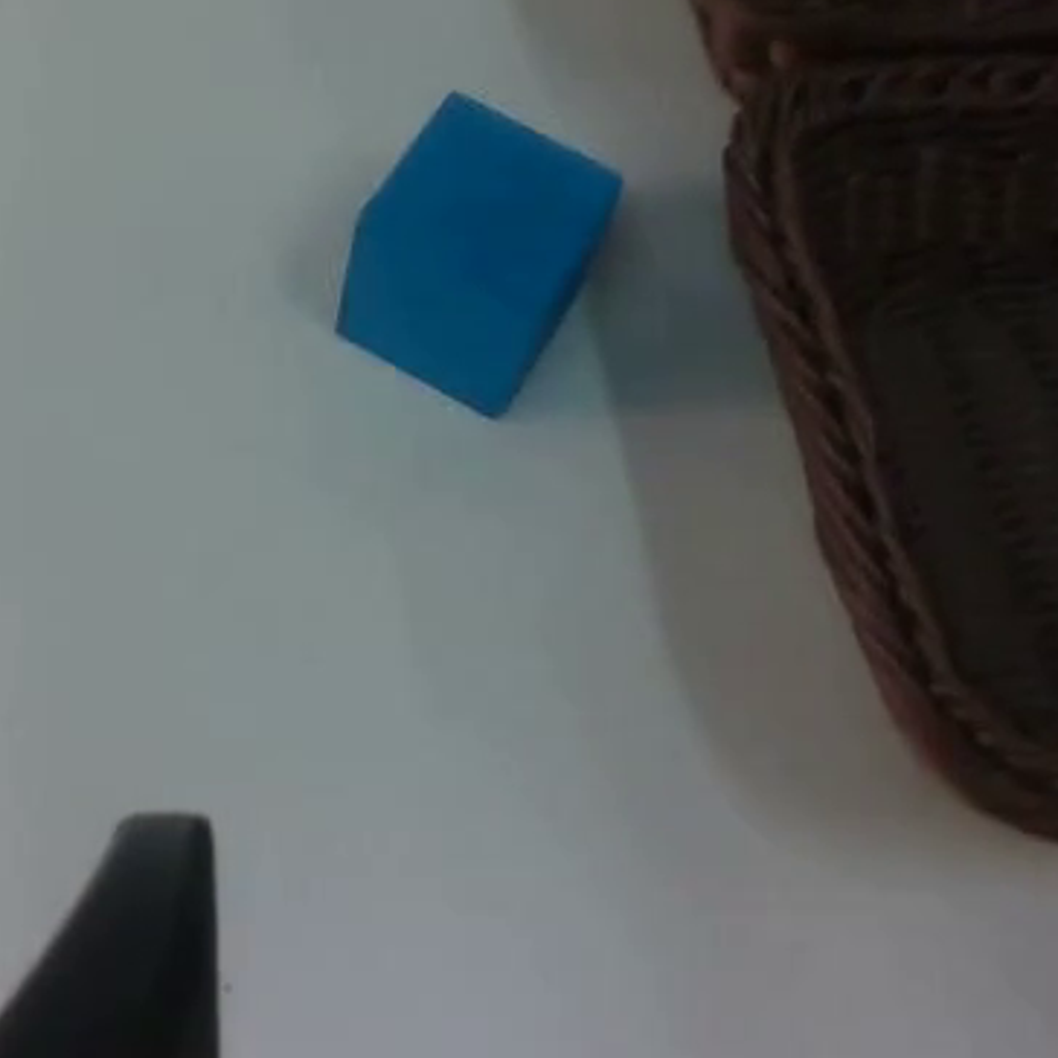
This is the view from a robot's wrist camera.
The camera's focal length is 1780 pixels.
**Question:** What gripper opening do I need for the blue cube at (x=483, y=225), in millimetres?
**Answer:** The real width of the blue cube at (x=483, y=225) is roughly 51 mm.

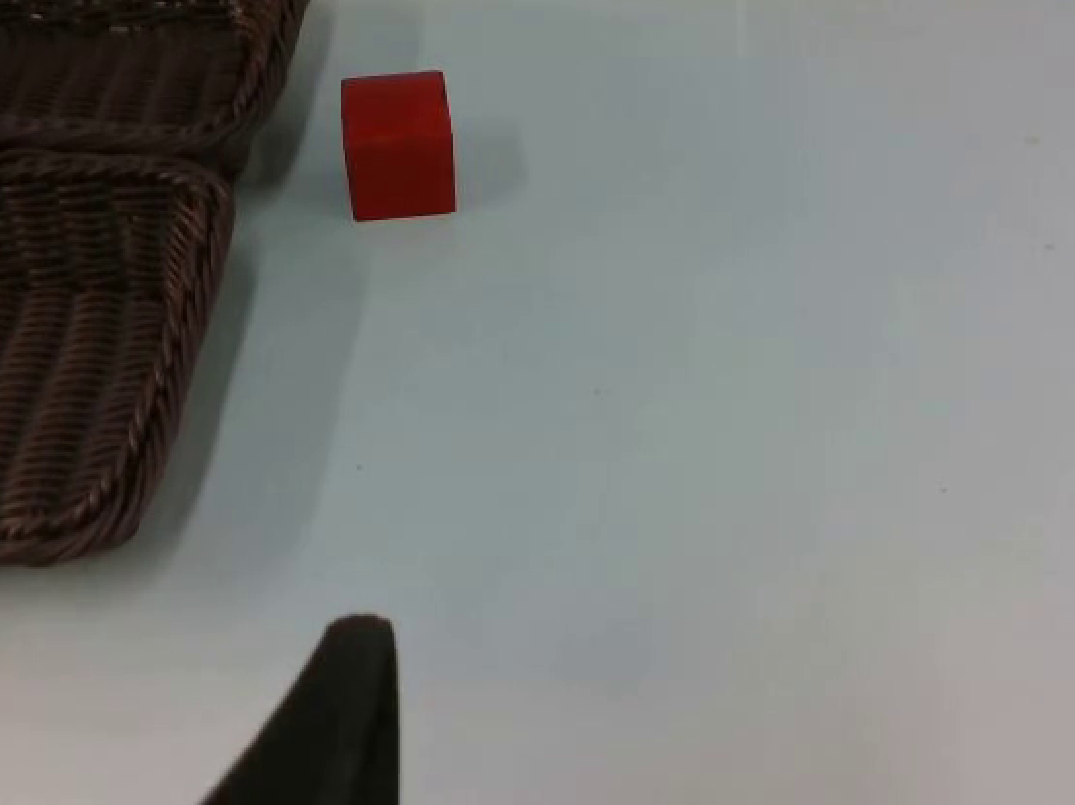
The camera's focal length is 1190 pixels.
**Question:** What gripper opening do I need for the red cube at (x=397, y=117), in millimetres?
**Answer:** The real width of the red cube at (x=397, y=117) is roughly 48 mm.

